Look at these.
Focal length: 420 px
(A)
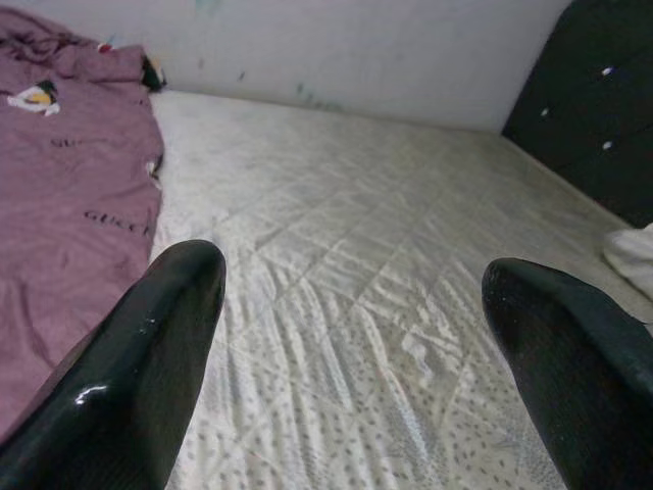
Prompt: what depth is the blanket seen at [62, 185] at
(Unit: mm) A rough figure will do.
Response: About 678 mm

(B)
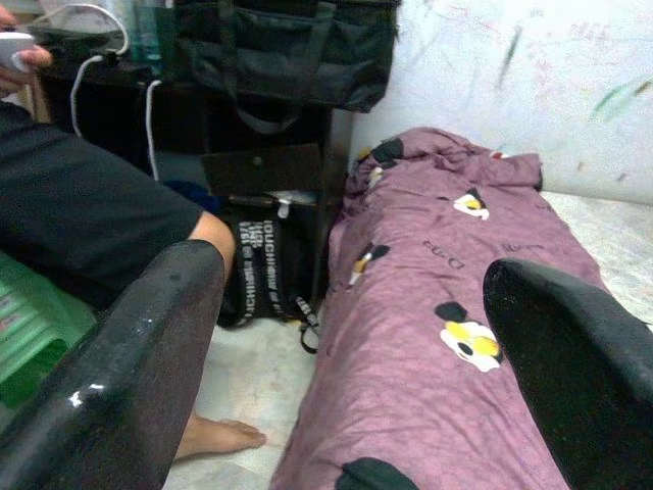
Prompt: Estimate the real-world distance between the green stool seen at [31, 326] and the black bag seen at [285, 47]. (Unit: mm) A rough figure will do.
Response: About 633 mm

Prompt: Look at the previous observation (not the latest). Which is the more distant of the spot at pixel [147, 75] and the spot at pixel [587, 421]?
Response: The spot at pixel [147, 75]

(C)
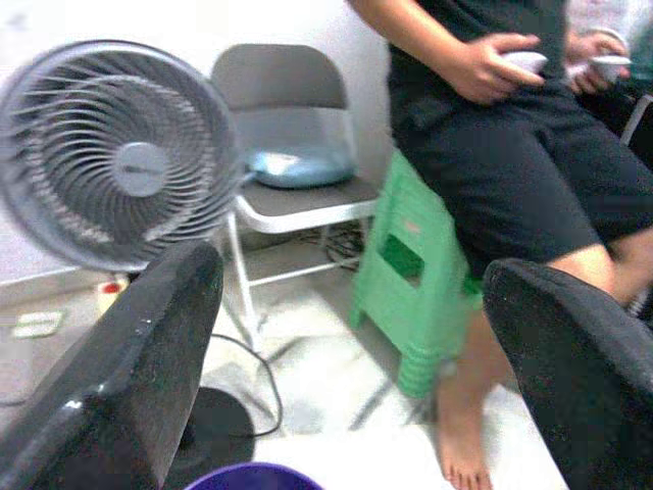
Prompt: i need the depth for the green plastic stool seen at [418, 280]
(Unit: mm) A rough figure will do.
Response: About 916 mm

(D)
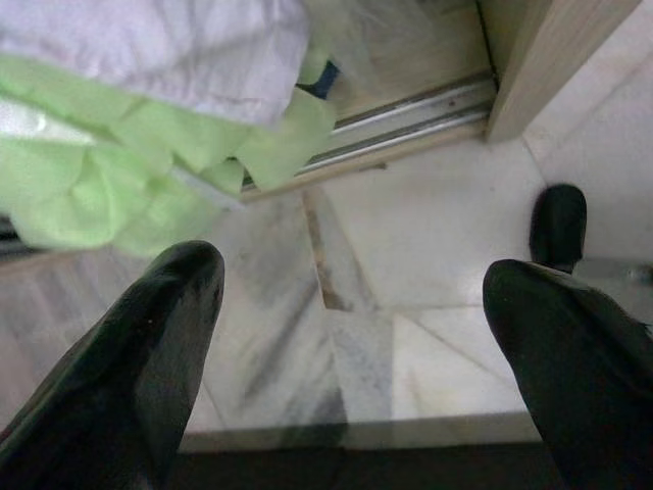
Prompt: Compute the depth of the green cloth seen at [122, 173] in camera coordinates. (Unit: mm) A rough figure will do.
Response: About 381 mm

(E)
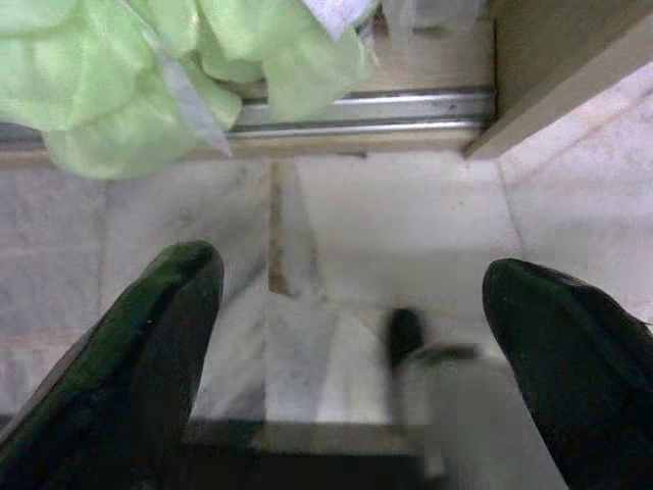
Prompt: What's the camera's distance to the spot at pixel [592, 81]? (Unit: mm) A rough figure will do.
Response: About 347 mm

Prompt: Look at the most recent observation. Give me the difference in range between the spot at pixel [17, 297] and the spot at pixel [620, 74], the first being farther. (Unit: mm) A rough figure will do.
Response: About 335 mm

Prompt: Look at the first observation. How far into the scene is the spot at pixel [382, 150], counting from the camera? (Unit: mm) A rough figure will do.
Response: About 1186 mm

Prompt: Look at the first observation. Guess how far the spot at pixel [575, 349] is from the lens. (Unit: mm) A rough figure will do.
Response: About 68 mm

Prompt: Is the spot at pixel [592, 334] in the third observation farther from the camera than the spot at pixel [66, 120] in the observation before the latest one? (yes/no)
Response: No

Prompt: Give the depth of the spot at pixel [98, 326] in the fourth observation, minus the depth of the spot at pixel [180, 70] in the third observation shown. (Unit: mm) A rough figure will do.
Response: -412 mm

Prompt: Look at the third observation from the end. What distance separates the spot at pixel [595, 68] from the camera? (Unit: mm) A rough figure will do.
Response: About 785 mm

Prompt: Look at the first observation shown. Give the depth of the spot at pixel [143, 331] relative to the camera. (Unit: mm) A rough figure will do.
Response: About 64 mm

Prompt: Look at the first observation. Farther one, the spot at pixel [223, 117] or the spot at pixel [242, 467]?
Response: The spot at pixel [223, 117]

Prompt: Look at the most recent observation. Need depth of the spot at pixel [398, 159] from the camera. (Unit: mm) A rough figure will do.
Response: About 624 mm

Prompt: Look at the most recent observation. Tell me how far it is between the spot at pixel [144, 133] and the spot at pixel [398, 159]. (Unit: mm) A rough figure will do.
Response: About 362 mm

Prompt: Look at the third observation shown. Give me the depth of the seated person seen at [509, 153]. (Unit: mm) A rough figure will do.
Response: About 655 mm

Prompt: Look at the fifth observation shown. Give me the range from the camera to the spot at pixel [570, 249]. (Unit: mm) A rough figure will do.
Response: About 615 mm

